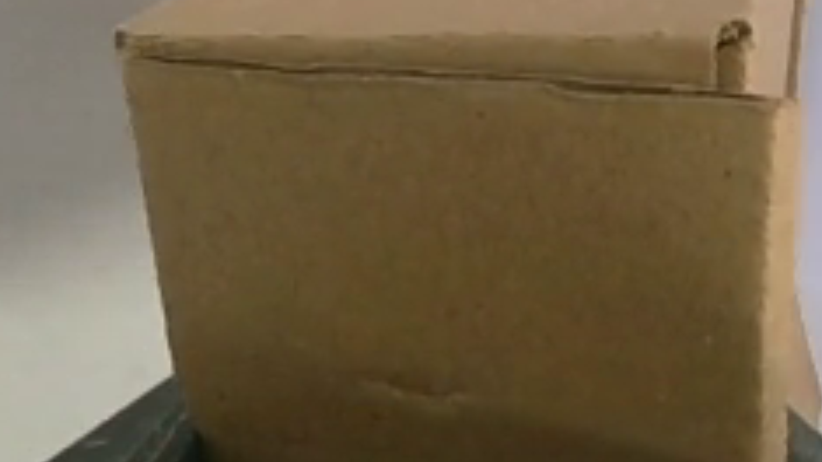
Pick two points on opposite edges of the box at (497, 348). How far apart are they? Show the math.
True size ≈ 5.3 cm
Edges: (173, 345), (802, 352)
Size in pixels = sqrt((802 - 173)^2 + (352 - 345)^2) = 629 px
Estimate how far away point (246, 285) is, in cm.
11.4
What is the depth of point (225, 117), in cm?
10.8
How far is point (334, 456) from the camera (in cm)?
12.0
